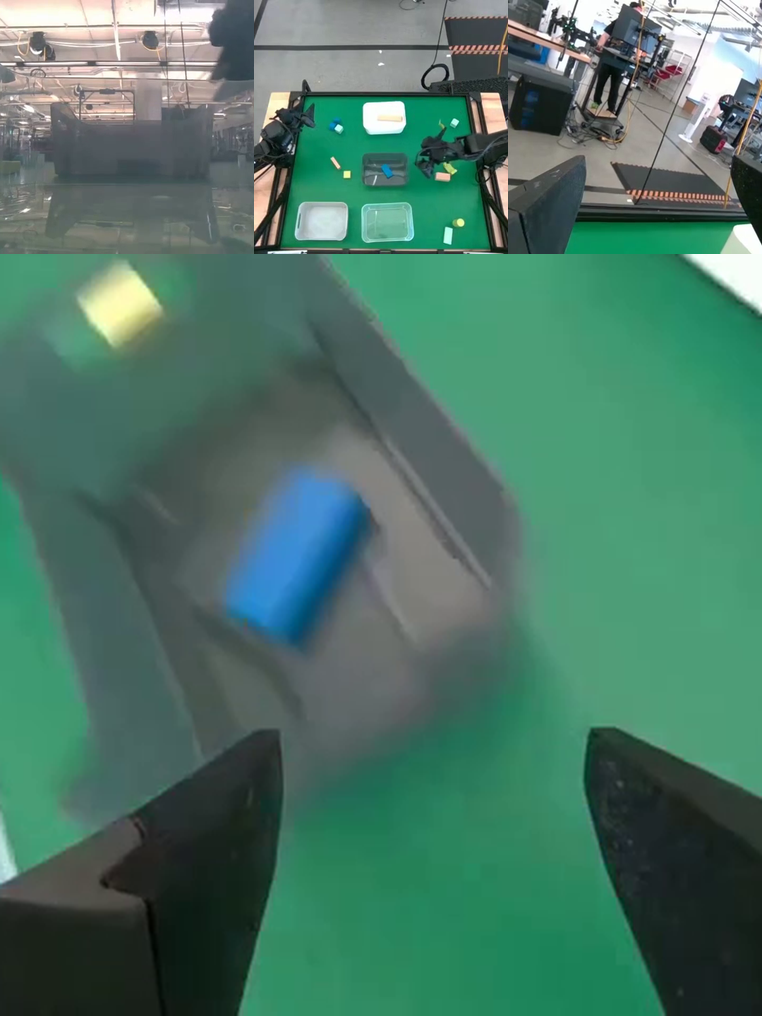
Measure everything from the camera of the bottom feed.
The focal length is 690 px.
[INFO] remaining stroke from the gripper tips to the blue block located at column 295, row 555: 14.2 centimeters
[INFO] the blue block located at column 295, row 555 horizontal side vs hand: Left
